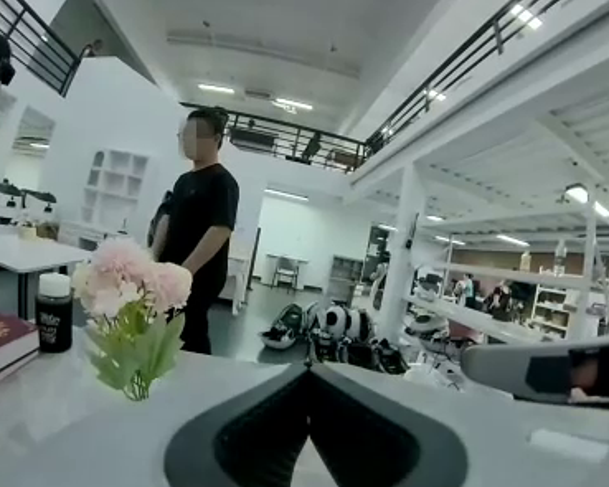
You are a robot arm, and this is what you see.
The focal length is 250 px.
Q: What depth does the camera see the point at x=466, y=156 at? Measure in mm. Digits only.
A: 2716
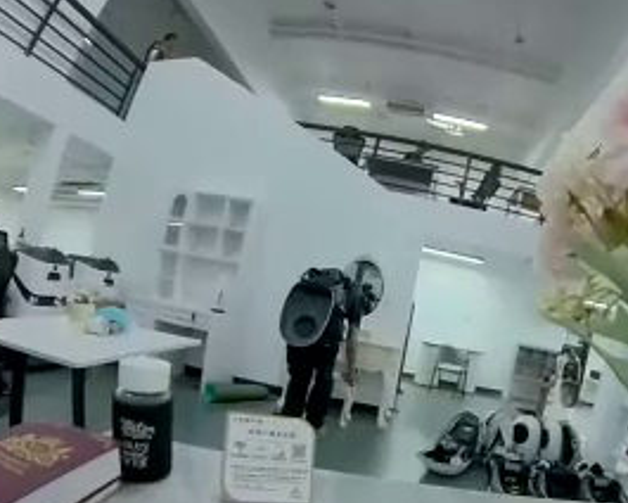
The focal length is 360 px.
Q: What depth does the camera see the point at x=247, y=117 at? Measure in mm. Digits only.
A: 4164
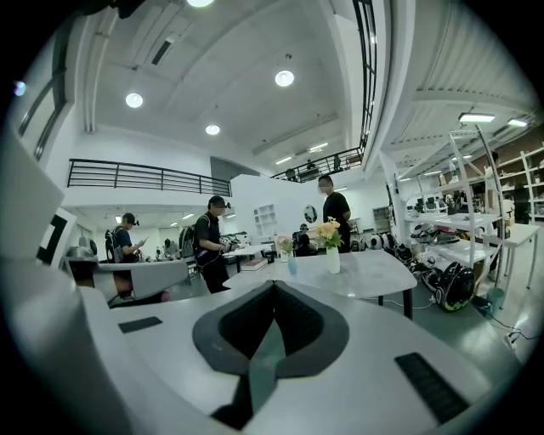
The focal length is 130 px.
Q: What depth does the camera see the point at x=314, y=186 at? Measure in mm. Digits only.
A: 4130
